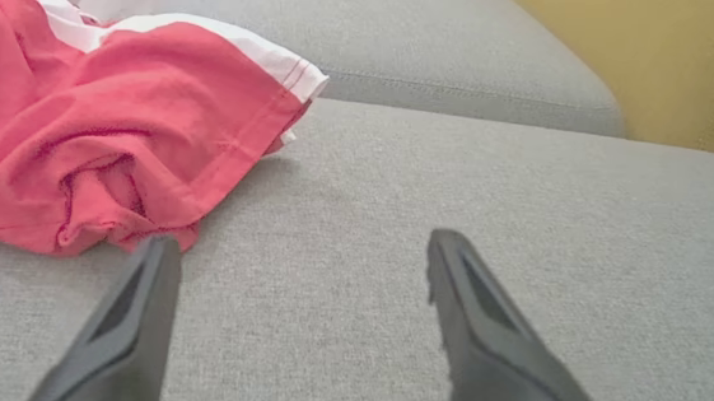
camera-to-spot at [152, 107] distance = 28.1 cm
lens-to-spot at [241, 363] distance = 24.3 cm
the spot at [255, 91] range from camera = 33.3 cm
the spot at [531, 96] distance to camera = 71.5 cm
